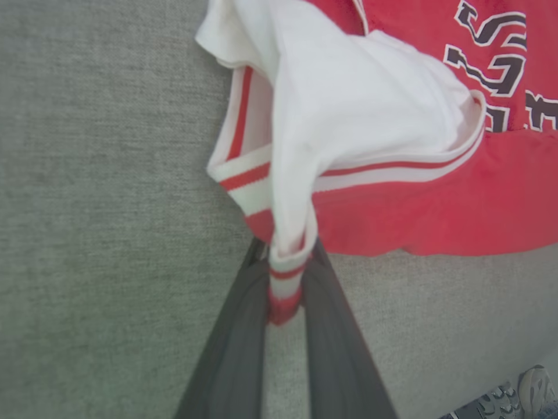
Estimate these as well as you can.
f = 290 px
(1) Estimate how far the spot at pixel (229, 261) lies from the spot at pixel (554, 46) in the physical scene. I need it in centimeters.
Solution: 30.5 cm
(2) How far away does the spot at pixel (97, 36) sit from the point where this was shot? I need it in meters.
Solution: 0.105 m
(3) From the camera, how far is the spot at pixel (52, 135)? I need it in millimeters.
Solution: 100 mm
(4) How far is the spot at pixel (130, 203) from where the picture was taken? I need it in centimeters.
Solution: 10.8 cm
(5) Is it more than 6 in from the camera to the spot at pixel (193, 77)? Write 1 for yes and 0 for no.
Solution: 0
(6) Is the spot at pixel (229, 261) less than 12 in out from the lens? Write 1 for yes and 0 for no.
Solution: 1
